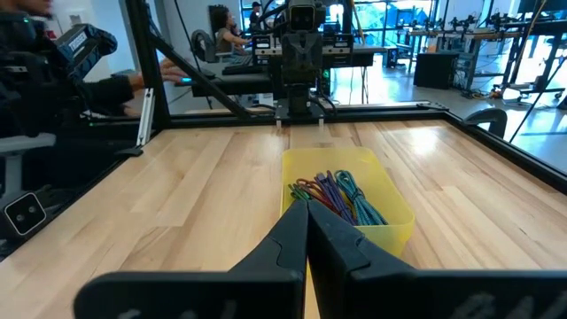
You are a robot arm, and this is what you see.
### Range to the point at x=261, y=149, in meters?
0.604 meters

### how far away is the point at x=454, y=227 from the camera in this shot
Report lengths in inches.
13.8 inches

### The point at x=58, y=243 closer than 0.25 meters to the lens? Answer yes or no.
No

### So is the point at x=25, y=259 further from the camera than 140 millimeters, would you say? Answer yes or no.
Yes

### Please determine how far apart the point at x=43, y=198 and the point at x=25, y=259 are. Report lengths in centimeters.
9.9 centimeters

